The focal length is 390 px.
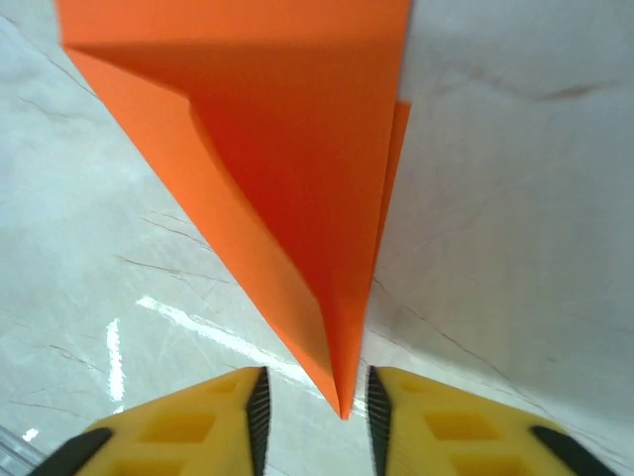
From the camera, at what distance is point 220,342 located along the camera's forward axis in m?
0.13

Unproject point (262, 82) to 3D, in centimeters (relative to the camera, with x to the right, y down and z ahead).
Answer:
(-1.2, -3.6, 8.9)

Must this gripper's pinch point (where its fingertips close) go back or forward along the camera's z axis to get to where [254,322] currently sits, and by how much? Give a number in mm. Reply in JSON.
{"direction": "forward", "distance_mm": 29}

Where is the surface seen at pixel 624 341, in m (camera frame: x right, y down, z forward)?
(0.066, 0.022, 0.082)

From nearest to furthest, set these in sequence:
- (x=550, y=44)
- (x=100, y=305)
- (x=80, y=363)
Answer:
(x=550, y=44) → (x=100, y=305) → (x=80, y=363)

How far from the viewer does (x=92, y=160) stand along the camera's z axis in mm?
124

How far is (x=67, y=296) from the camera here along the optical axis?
0.16m

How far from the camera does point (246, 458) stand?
6.9 centimetres

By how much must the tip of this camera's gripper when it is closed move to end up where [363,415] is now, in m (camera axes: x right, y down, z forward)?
(0.014, 0.018, 0.025)

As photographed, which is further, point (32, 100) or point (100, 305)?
point (100, 305)

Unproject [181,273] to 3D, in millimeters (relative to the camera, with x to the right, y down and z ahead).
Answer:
(-42, 11, 127)

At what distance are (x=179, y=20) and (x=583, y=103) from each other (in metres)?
0.09

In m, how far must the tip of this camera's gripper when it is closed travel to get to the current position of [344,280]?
0.03

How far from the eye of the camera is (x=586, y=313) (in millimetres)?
83

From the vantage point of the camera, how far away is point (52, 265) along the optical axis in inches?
6.04

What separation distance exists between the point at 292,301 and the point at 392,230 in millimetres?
36

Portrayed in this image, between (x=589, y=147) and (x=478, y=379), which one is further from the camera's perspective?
(x=478, y=379)

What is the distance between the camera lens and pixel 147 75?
0.332 feet

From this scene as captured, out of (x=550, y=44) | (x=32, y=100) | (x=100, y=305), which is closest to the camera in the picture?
(x=550, y=44)

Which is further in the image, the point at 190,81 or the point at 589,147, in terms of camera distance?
the point at 190,81

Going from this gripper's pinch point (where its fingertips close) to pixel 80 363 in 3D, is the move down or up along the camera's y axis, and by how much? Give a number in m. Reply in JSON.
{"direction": "down", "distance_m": 0.020}

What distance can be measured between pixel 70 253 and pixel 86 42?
7.7 centimetres

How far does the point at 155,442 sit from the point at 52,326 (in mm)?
142

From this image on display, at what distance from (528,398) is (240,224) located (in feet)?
0.28

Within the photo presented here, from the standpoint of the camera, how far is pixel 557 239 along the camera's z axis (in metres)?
0.08

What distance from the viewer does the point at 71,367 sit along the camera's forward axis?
0.18m

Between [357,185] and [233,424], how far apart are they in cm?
5.5
